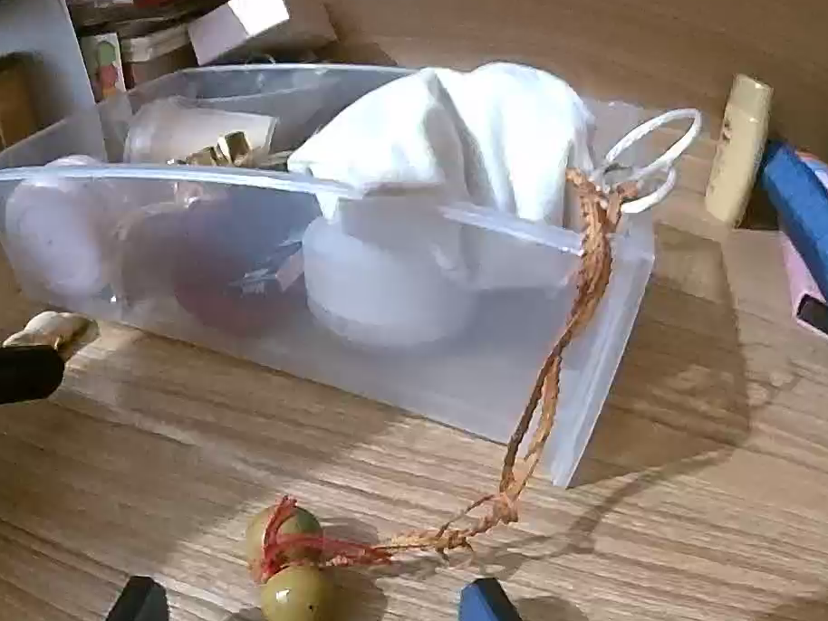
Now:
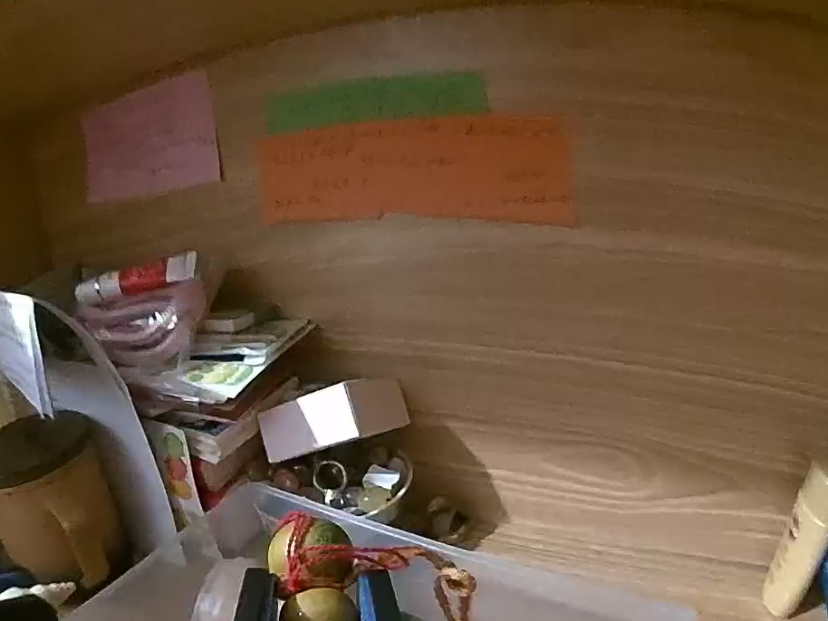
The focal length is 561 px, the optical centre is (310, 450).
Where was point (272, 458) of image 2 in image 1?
[201, 60]
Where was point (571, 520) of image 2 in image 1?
hidden
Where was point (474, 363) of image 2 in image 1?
out of view
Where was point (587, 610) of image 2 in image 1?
hidden
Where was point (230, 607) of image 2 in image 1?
[167, 122]
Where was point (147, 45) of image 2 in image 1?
out of view
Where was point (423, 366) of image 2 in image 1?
out of view
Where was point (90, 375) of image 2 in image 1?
[26, 1]
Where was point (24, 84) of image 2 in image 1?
out of view
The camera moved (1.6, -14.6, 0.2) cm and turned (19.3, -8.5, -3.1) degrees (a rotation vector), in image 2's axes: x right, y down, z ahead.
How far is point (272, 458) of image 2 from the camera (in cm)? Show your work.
Match in image 1: (201, 60)
Lens distortion: too large to triangulate
Depth by eye ≈ 36.2 cm
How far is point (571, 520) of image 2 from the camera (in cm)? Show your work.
Match in image 1: hidden, so can't triangulate
Depth by eye ≈ 35.4 cm
